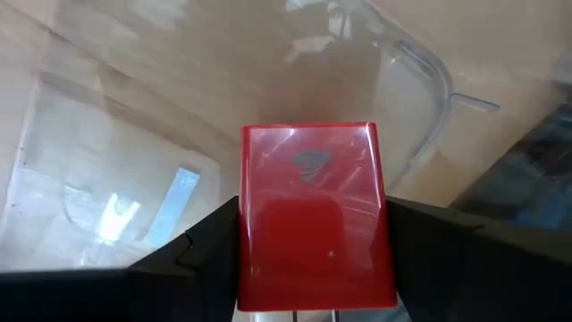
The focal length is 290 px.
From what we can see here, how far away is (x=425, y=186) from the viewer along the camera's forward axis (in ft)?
0.482

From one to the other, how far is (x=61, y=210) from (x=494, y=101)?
0.196 meters

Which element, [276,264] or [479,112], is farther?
[479,112]

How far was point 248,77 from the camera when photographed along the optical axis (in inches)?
4.29

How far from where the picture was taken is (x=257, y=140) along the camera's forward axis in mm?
91

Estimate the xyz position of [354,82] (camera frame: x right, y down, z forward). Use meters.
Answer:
(0.028, -0.031, 0.116)

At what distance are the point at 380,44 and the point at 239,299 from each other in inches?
3.98

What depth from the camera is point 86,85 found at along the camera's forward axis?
10.2 centimetres

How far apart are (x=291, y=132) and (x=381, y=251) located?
0.044 meters

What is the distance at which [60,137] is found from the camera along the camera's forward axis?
109mm

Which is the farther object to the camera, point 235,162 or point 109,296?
point 235,162

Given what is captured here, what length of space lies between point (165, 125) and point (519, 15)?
0.146 meters

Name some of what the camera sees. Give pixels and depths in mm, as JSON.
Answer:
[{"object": "red block", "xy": [311, 215], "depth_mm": 86}]

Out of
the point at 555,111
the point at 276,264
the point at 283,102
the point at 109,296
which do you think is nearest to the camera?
the point at 109,296

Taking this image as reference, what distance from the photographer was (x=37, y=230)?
12.5 cm

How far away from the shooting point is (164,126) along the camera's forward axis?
11.3 cm

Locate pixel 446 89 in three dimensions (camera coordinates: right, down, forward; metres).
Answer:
(0.069, -0.030, 0.124)

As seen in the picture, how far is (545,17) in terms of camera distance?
11.6 cm
